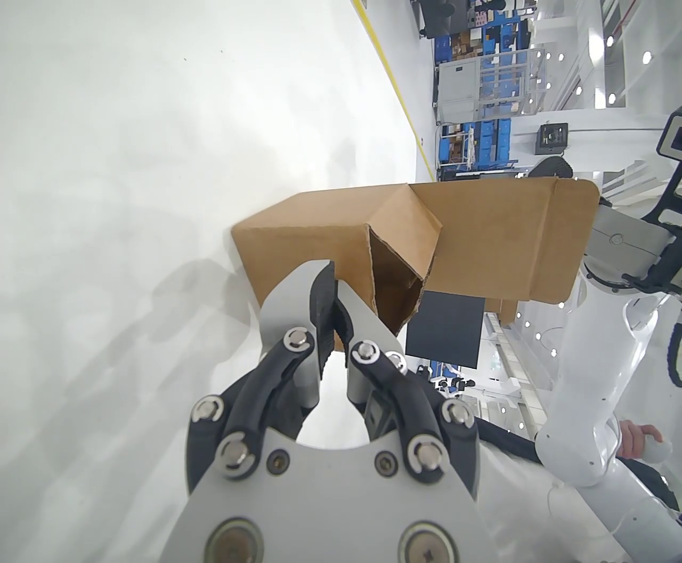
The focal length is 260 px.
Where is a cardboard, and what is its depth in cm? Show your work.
Location: (510, 239)
Edge pixels: (246, 271), (586, 242)
Size in pixels = sqrt((586 - 246)^2 + (271 - 242)^2) = 341 px
True size: about 20.1 cm
Distance from the camera = focal length * true size / size in pixels = 260 * 20.1 / 341 = 15.3 cm
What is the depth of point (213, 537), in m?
0.05
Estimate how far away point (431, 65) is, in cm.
437.7
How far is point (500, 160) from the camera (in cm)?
578.9
